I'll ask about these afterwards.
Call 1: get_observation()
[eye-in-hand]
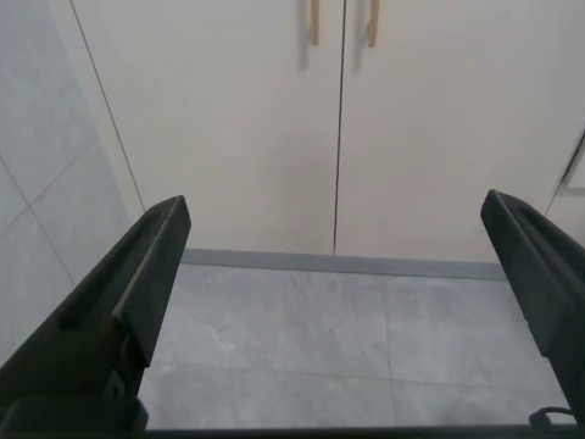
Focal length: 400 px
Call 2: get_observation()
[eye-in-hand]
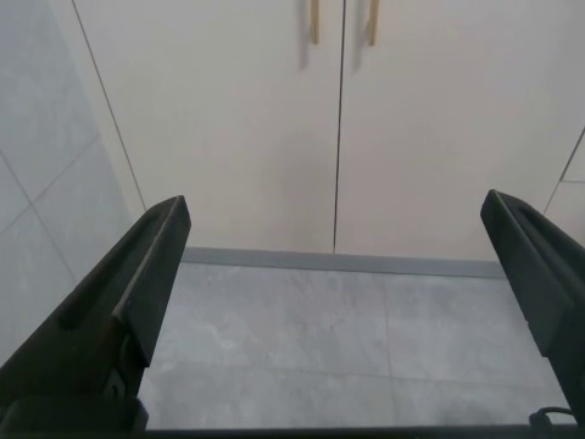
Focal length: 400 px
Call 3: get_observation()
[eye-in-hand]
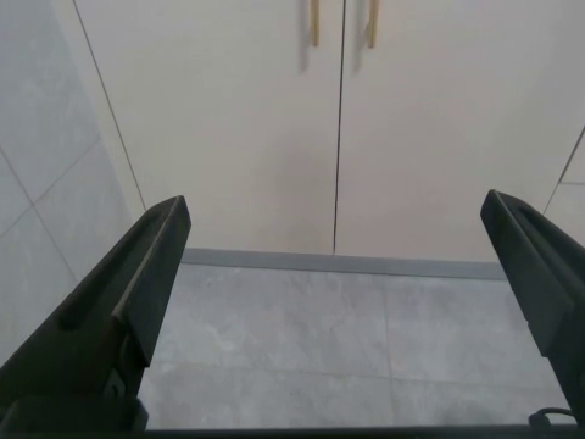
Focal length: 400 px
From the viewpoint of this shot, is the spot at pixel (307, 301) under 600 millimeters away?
No
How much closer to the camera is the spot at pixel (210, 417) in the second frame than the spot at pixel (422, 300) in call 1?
175 millimeters
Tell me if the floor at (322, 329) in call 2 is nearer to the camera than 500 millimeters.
No
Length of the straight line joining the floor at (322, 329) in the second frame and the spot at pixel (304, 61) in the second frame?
~559 millimeters
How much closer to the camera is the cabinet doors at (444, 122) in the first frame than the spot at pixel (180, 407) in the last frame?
112 millimeters
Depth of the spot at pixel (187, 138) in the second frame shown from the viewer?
~730 millimeters
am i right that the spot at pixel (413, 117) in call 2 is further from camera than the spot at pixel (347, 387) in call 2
No
